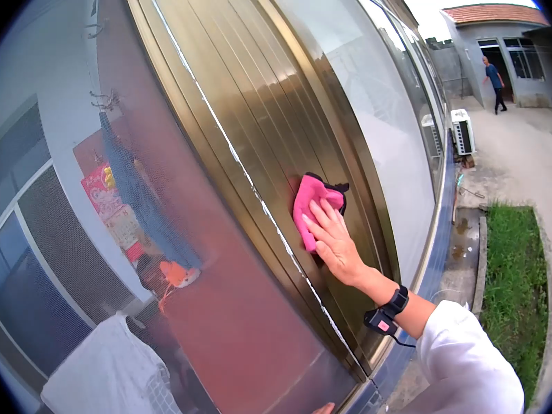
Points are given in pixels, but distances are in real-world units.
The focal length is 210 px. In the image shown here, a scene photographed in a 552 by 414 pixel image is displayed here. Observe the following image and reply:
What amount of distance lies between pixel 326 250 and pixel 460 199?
102.14 inches

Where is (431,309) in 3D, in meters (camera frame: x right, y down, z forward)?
(0.286, 0.190, 0.280)

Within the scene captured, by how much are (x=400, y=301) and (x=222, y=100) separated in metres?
0.430

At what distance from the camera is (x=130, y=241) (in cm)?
118.2

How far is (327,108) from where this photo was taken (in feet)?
1.269

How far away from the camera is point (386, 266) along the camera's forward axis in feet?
1.678

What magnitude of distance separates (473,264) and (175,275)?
237.8 centimetres

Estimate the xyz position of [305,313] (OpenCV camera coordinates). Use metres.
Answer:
(0.049, 0.183, 0.331)

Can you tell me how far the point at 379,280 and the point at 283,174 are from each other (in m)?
0.243

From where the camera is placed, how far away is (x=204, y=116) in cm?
22.7

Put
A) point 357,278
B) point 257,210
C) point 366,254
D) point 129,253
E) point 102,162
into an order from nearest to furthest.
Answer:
point 257,210, point 357,278, point 366,254, point 102,162, point 129,253

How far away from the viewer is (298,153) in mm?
352

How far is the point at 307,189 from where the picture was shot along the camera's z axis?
0.327 metres

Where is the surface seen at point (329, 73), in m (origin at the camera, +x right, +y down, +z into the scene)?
(0.109, -0.279, 0.371)

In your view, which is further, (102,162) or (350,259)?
(102,162)

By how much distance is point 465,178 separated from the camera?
2111mm

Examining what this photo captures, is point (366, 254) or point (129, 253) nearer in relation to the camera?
point (366, 254)

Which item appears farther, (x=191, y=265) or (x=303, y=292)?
(x=191, y=265)

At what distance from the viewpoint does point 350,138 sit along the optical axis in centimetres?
40.6

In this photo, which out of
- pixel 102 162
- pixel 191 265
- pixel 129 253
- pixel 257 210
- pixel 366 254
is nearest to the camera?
pixel 257 210

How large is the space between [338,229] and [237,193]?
18.4 centimetres

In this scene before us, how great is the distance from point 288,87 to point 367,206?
310mm

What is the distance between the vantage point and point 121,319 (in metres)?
0.982
